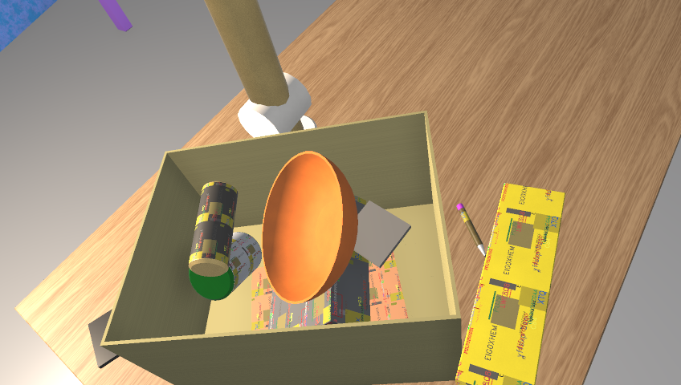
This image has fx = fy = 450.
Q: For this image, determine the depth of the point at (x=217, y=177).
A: 28.9 inches
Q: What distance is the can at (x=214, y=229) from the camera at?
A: 24.3 inches
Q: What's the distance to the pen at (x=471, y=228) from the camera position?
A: 28.8 inches
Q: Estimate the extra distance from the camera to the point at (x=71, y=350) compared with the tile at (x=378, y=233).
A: 7.1 inches
